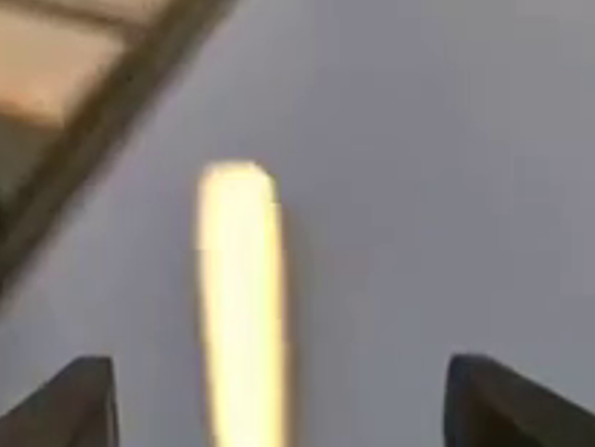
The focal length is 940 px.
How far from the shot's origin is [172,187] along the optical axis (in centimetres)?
26.9

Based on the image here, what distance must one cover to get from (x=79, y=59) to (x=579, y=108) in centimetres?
16.2

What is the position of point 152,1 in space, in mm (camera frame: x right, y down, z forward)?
(-53, -81, 341)

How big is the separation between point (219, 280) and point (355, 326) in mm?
36

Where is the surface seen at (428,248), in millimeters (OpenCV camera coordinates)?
(34, 7, 257)

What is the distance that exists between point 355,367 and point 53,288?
79 mm

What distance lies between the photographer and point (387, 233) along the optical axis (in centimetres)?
26.0

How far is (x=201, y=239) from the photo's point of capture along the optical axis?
0.795 feet

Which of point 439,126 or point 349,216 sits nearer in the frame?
point 349,216

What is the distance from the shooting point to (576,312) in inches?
9.60

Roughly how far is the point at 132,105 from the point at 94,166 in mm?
31

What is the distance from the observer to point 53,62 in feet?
1.032

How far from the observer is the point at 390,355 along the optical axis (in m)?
0.230

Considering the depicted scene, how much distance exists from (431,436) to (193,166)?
10.8cm

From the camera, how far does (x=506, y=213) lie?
0.881 feet

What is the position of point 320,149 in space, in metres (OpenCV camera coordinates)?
(0.006, -0.022, 0.284)

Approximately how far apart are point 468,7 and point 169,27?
0.350 feet

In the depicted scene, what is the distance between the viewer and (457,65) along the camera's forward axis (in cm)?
31.9

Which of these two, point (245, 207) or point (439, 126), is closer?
point (245, 207)

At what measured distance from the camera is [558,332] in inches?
9.37
